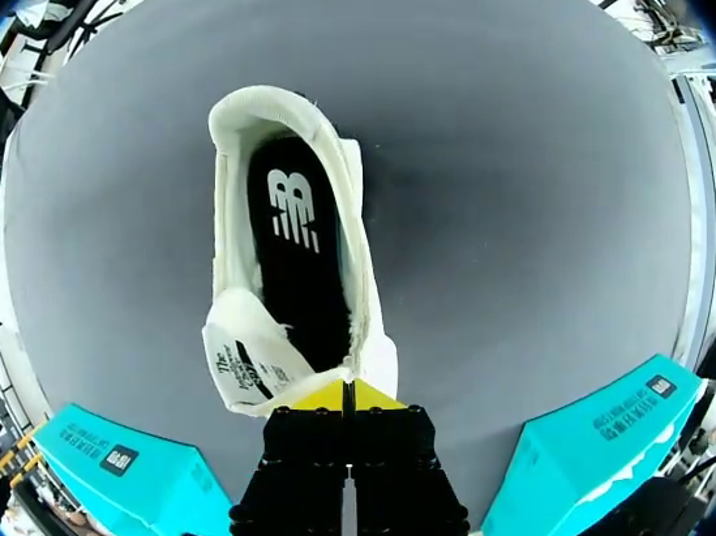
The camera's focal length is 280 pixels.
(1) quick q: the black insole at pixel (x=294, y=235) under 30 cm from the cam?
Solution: Yes.
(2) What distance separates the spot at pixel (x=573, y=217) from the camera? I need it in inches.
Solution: Roughly 8.5 in.
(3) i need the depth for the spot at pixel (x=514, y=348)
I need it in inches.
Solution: Roughly 9.3 in.
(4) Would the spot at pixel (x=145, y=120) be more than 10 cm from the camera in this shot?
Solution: Yes.
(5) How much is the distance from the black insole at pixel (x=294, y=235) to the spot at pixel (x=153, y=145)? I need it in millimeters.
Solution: Roughly 194 mm.
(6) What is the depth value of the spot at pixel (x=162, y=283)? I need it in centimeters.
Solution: Roughly 22.3 cm.
